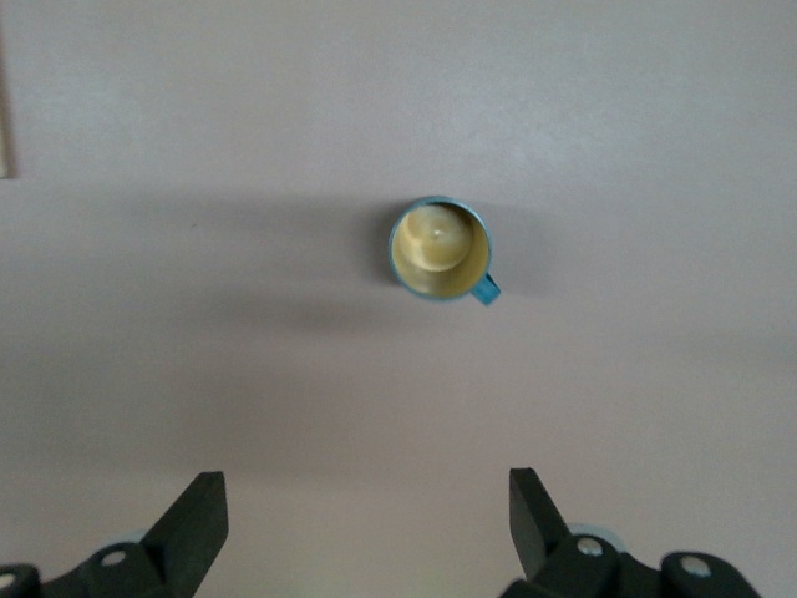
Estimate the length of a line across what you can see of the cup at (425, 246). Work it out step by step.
Real span ≈ 9.7 cm
Opposite edges: (388, 243), (491, 253)
Span in the image = √((491 - 388)² + (253 - 243)²) = 103 px
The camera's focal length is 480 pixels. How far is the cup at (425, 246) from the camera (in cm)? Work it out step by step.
Depth = focal length · real span / span in the image = 480 · 9.7 / 103 = 45.2 cm
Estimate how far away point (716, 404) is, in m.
0.508
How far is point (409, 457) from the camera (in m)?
0.539
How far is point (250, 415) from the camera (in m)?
0.533
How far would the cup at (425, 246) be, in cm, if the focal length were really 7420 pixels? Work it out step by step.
Depth = focal length · real span / span in the image = 7420 · 9.7 / 103 = 698.8 cm
